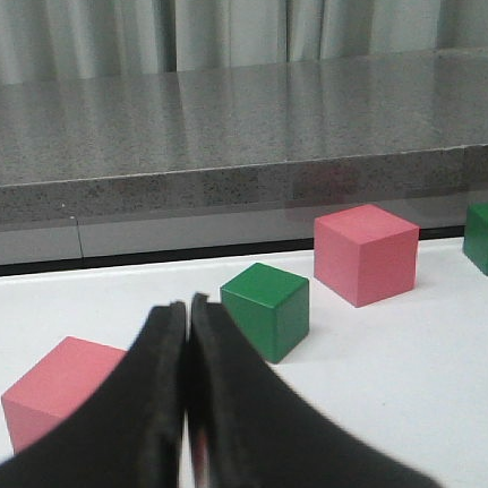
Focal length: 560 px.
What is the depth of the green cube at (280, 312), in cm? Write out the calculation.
Actual size ≈ 6.6 cm
Edge pixels: (247, 268), (301, 340)
Apparent size = sqrt((301 - 247)^2 + (340 - 268)^2) = 90 px
Depth = focal length * actual size / apparent size = 560 * 6.6 / 90 = 41.1 cm
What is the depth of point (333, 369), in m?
0.392
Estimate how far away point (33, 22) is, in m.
1.155
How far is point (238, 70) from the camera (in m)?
1.055
